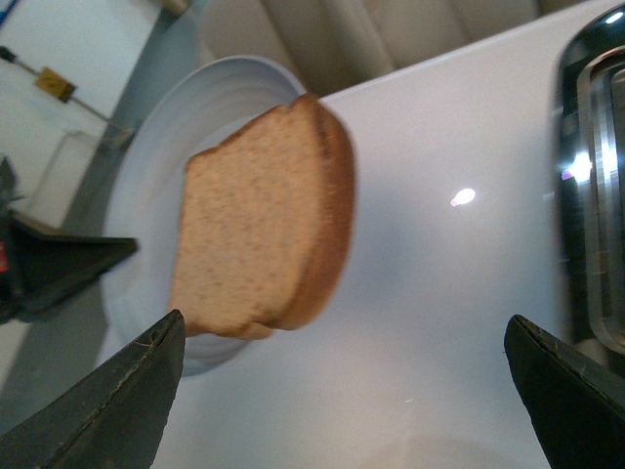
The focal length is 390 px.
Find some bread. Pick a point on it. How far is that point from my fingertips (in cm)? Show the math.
Where the fingertips would meet: at (343, 326), depth ≈ 10.0 cm
Bread: at (268, 200), depth ≈ 17.3 cm
Ahead = object depth - fingertip depth = 17.3 - 10.0 = 7.3 cm
Right of the fingertips ≈ -2.8 cm
Down from the fingertips ≈ -3.9 cm
Straight-line distance = √(ahead² + right² + down²) = √(7.3² + (-2.8)² + (-3.9)²) = 8.7 cm
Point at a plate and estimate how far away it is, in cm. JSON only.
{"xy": [230, 90], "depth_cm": 25.9}
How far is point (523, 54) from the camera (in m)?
0.485
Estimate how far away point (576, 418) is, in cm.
7.7
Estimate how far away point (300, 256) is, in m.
0.146
